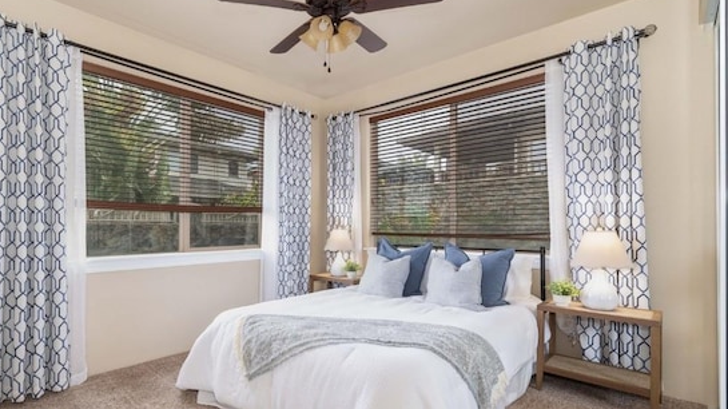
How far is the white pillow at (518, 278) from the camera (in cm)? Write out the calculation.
Endpoints: (516, 253), (512, 303)
True size ~ 39.5 cm
Size in pixels = sqrt((516 - 512)**2 + (303 - 253)**2) = 50 px
Focal length ~ 390 px
Depth = focal length * true size / size in pixels = 390 * 39.5 / 50 = 308.1 cm
